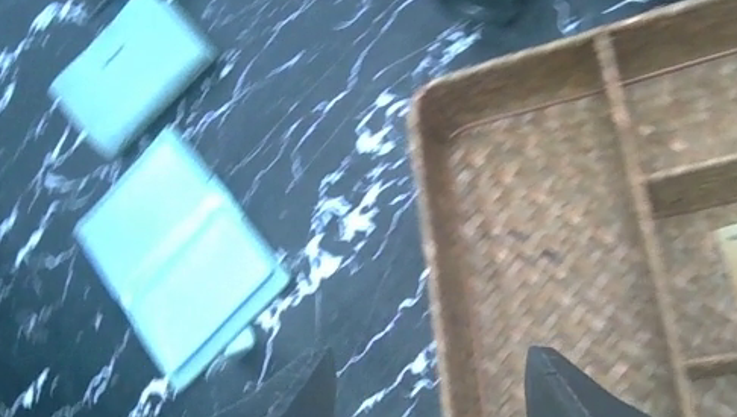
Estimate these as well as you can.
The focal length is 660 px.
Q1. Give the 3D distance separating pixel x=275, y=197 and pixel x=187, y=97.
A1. 4.6 inches

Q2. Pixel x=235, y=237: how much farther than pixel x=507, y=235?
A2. 2.8 inches

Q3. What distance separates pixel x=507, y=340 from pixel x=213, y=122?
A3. 10.4 inches

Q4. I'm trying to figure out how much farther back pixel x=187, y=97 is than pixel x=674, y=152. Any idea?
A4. 6.2 inches

